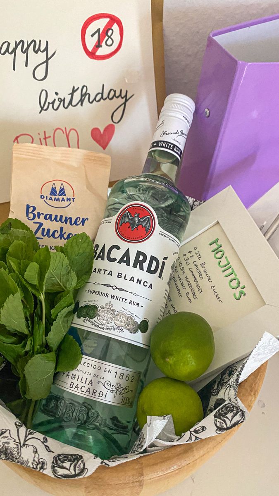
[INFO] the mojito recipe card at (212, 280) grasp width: 8.5cm
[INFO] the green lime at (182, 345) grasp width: 5.5cm
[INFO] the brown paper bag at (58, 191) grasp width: 9.5cm
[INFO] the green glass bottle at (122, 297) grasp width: 6.9cm
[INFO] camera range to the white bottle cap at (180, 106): 58.4cm
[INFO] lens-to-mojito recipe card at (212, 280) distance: 56.8cm
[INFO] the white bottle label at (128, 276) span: 11.6cm
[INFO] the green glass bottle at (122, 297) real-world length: 30.7cm
